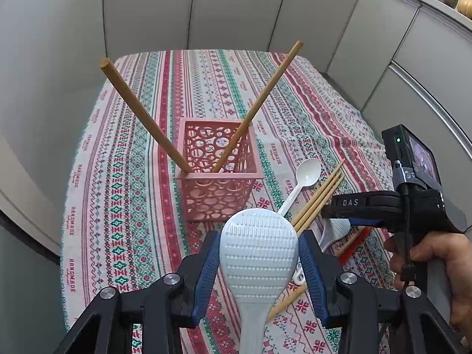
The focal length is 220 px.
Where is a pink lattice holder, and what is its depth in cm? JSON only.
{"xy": [210, 197], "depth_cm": 21.7}
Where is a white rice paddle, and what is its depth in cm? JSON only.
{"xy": [259, 243], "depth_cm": 11.9}
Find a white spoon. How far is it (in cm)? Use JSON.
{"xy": [309, 169], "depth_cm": 34.2}
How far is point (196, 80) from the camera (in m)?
0.447
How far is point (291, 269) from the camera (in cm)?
11.8
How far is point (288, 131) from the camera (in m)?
0.410
